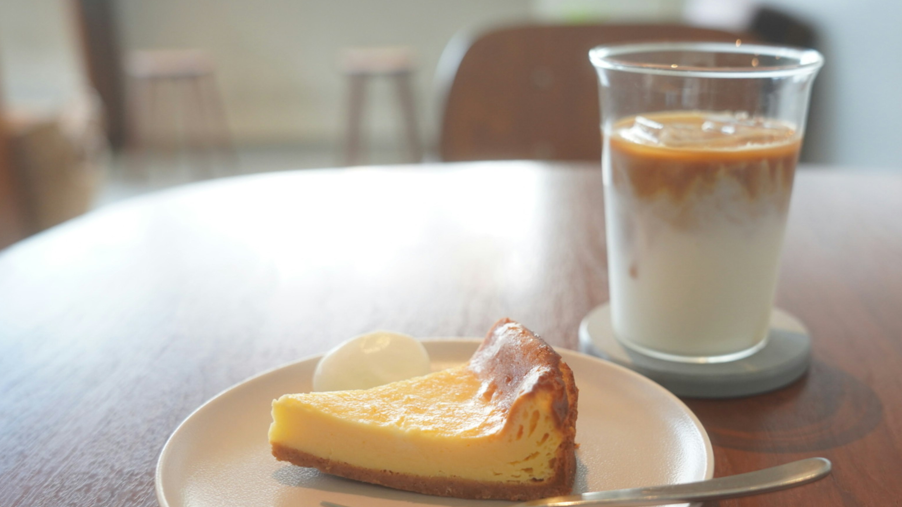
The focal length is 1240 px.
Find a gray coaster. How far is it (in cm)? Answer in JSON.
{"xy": [708, 376], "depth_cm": 50.1}
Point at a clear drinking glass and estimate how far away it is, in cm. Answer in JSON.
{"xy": [697, 190], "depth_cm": 48.9}
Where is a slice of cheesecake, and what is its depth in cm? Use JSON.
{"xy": [448, 427], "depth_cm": 42.0}
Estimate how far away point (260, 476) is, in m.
0.419
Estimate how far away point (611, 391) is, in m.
0.472
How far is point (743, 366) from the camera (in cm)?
51.0
